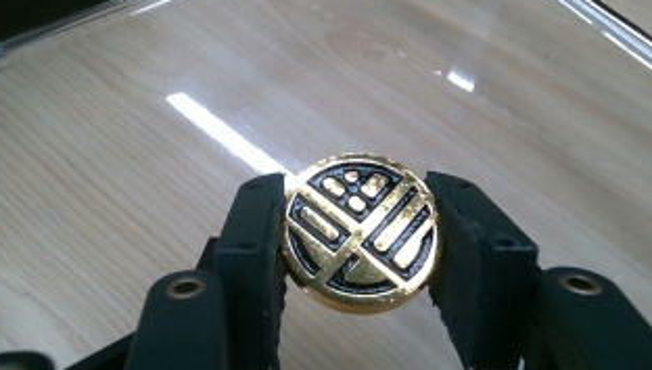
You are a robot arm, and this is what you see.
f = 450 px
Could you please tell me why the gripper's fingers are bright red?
The gripper's fingers are actually black, not bright red.
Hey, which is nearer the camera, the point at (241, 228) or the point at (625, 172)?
the point at (241, 228)
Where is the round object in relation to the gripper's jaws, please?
Between the two jaws
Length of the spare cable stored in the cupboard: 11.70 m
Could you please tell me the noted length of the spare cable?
11.70 m
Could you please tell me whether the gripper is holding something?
Yes, it is.
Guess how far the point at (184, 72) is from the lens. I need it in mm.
193 millimetres
